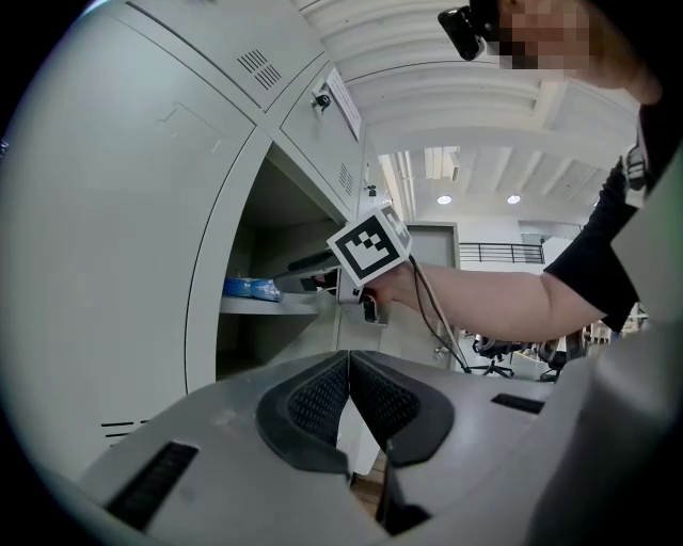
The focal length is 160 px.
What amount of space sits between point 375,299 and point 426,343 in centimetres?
17.0

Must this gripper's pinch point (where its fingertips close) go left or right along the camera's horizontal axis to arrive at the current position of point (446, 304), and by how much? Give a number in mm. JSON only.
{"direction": "right", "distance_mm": 130}

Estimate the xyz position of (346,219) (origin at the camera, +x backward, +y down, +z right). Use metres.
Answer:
(-0.374, -0.128, 0.006)

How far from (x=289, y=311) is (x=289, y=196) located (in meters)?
0.23

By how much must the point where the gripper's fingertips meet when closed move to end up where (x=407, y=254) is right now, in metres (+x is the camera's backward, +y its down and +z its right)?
(-0.055, -0.073, 0.060)

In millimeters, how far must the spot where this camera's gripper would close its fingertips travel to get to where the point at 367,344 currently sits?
236

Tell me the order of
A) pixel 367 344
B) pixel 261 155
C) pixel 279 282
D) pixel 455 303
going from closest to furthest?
pixel 261 155 → pixel 455 303 → pixel 279 282 → pixel 367 344

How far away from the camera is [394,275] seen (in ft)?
0.68

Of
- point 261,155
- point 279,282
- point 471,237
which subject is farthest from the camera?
point 471,237

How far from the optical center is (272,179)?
244mm

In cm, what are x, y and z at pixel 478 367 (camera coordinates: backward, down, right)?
(-166.7, 132.9, 188.6)

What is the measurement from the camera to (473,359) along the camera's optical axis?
2465mm

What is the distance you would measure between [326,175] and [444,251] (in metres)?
0.29

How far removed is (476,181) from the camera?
3940mm

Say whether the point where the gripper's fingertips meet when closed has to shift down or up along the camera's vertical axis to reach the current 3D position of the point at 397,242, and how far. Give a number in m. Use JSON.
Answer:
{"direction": "up", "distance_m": 0.084}

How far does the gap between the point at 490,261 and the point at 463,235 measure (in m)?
1.52

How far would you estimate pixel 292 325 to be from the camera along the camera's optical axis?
16.23 inches

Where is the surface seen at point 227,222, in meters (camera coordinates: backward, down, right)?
(-0.135, -0.049, -0.113)

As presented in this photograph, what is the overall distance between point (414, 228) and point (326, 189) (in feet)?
0.69

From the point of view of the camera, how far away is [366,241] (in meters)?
0.17

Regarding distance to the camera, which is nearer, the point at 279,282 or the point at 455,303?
the point at 455,303

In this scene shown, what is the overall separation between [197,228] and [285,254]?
377 millimetres

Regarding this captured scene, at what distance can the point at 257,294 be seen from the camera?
0.27 m

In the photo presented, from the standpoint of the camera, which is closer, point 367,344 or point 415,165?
point 367,344

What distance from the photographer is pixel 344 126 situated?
348 millimetres

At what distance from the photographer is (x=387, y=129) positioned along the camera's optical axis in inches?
48.43

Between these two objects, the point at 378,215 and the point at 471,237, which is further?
the point at 471,237
